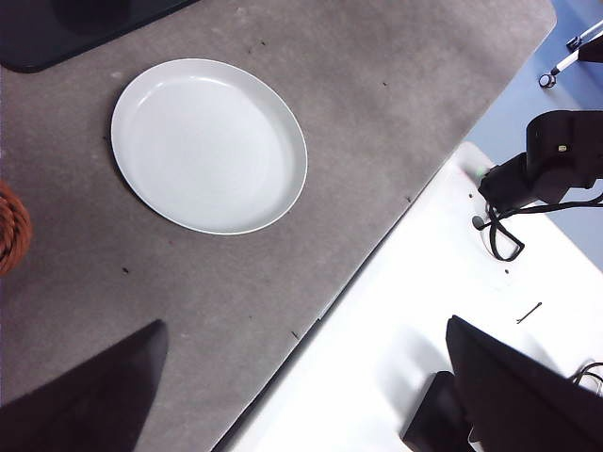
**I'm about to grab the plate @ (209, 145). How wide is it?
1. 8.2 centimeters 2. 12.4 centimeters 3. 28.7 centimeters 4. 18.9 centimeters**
4

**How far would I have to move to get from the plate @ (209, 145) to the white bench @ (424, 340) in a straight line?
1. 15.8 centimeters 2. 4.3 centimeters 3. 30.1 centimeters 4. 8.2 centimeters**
3

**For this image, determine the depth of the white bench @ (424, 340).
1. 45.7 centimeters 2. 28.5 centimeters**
1

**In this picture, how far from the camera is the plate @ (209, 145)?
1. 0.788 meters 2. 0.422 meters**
2

